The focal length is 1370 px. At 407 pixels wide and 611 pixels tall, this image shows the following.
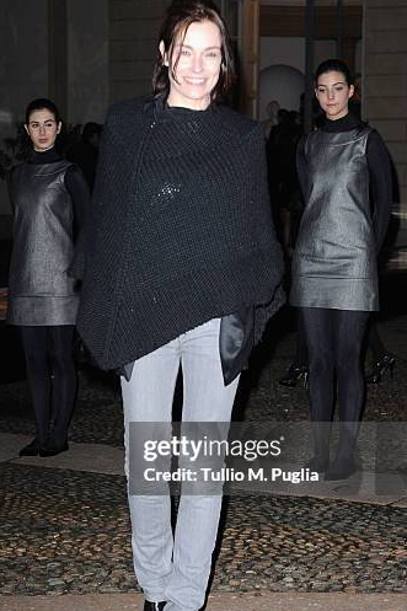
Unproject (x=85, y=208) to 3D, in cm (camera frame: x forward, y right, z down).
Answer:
(663, -57, -47)

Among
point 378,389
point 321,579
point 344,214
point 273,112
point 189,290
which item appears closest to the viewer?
point 189,290

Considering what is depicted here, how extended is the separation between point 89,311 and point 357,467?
9.50 feet

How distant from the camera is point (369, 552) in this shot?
5.12 m

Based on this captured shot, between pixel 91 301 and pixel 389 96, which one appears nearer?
pixel 91 301

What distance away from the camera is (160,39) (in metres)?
3.91

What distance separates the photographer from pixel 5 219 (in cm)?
2354

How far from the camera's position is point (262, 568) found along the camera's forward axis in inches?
193

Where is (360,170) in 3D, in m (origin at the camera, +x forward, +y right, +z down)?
(6.14, 0.70, -0.60)

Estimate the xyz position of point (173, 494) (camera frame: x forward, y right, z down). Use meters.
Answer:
(6.22, -0.13, 0.86)

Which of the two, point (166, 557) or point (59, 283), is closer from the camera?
point (166, 557)

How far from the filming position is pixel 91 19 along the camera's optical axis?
23.1 metres

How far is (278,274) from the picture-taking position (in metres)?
3.98

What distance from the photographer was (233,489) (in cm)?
619

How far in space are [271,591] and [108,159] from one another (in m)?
1.63

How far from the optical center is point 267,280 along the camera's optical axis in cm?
394

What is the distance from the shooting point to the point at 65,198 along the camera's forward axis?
666 cm

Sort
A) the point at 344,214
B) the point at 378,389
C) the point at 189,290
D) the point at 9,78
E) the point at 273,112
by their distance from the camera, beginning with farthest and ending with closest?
the point at 9,78 → the point at 273,112 → the point at 378,389 → the point at 344,214 → the point at 189,290

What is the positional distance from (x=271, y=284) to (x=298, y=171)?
265 centimetres

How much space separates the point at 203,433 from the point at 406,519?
199 centimetres

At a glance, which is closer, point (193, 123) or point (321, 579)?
point (193, 123)

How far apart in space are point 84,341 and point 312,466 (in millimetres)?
2697

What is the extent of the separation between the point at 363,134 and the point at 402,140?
47.3ft
